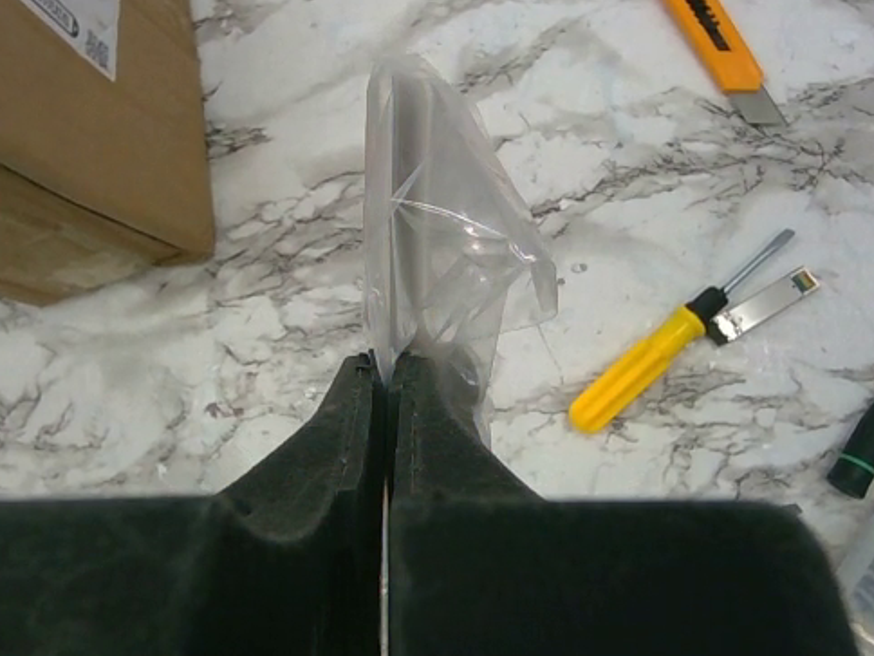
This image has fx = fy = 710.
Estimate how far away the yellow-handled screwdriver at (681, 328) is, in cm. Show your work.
Actual size ≈ 14.9 cm
Opposite edges: (575, 426), (790, 229)
Apparent size = √((790 - 575)² + (426 - 229)²) = 292 px
Depth = focal length · actual size / apparent size = 710 · 14.9 / 292 = 36.2 cm
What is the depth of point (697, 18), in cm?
39.3
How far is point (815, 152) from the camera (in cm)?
37.5
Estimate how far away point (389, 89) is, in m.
0.155
